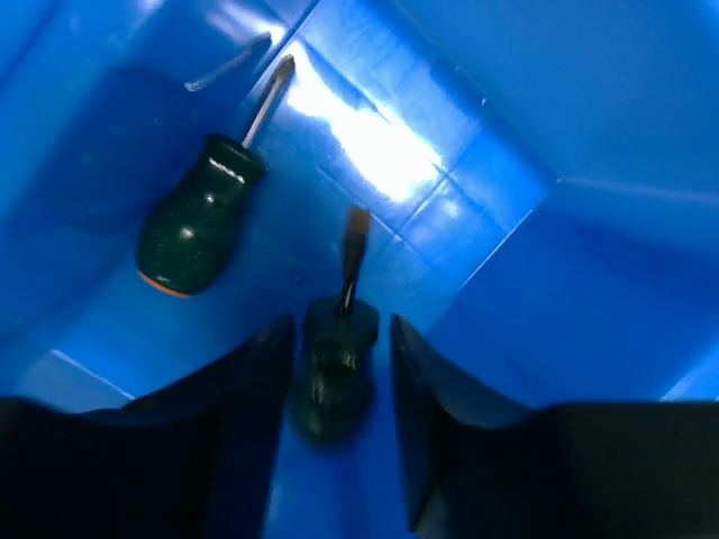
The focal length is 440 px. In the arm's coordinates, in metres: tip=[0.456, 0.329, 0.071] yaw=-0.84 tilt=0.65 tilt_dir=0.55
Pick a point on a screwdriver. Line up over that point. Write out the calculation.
Screwdriver: at (191, 230)
Going straight down, the gripper lands at: (341, 325)
Offset right in the image ≈ -0.051 m
Offset up in the image ≈ 0.030 m
Image right, in the arm's axes = (cos(yaw), sin(yaw)) = (cos(-0.84), sin(-0.84)) = (0.667, -0.745)
Image up, in the arm's axes = (-sin(yaw), cos(yaw)) = (0.745, 0.667)
Move = offset right * image right + offset up * image up = -0.051 * (0.667, -0.745) + 0.030 * (0.745, 0.667) = (-0.012, 0.058) m
Target = tip + move = (0.456, 0.329) + (-0.012, 0.058) = (0.444, 0.387) m
Length of the move = sqrt((-0.012)^2 + 0.058^2) = 0.059 m
Lined up to begin with (within 0.02 m)? 0.059 >= 0.02, so no
